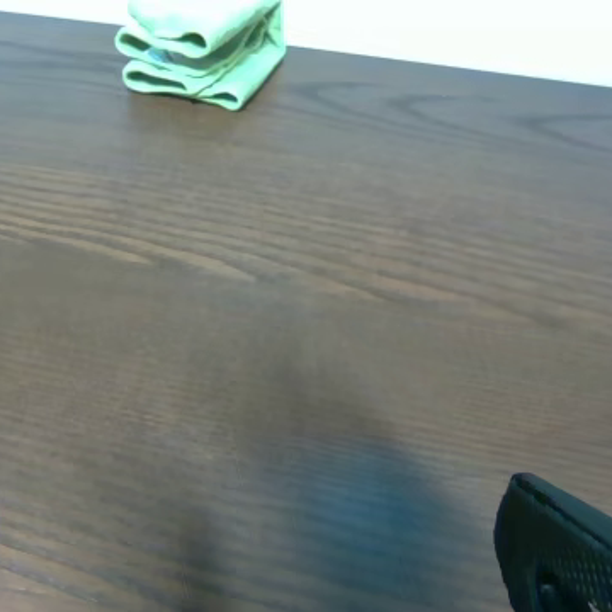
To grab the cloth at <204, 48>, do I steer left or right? left
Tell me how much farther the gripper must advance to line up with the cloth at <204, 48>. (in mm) 401 millimeters
